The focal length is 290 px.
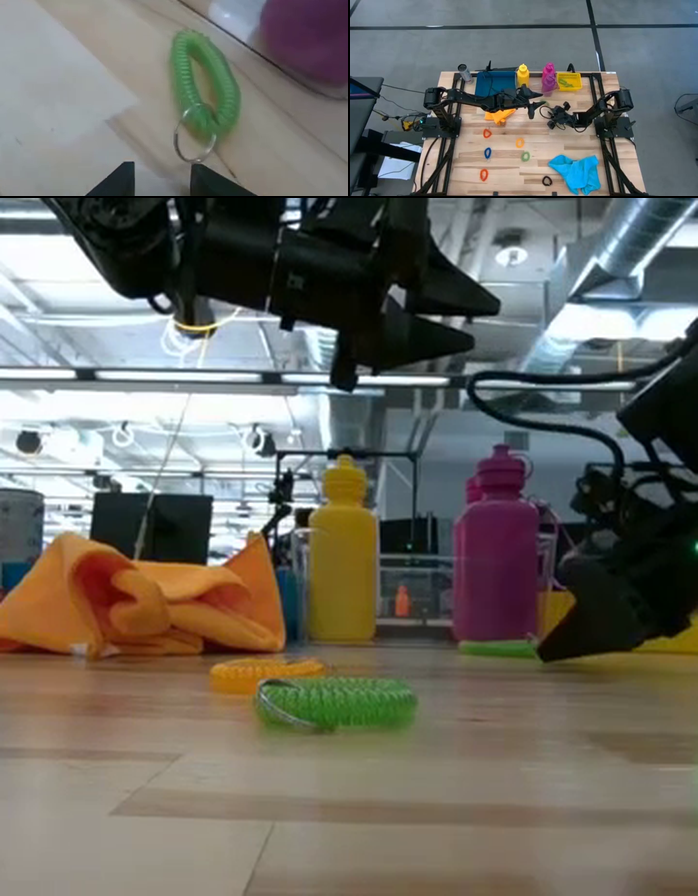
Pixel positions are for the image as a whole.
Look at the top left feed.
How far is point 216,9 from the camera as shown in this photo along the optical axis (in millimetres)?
205

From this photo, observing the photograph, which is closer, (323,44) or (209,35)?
(323,44)

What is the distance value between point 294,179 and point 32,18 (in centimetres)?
15.6

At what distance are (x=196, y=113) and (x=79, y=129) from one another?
2.05 inches

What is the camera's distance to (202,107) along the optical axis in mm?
139

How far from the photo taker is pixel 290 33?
16.1cm

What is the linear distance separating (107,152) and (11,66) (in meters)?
0.066

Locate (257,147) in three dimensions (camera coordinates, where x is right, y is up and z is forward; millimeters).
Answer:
(37, -22, 135)

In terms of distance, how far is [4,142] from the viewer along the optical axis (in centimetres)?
10.9

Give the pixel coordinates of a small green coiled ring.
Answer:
(206, 89)

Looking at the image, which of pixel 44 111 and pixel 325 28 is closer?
pixel 44 111

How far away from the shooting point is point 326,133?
15.0 centimetres

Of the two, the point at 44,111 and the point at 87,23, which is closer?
the point at 44,111

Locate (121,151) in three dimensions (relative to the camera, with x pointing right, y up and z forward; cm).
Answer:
(-2.2, -2.2, 11.8)

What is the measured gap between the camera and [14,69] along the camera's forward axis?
135mm

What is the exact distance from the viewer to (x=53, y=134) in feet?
0.381

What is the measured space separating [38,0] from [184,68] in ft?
0.326

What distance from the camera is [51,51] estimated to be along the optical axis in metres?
0.148
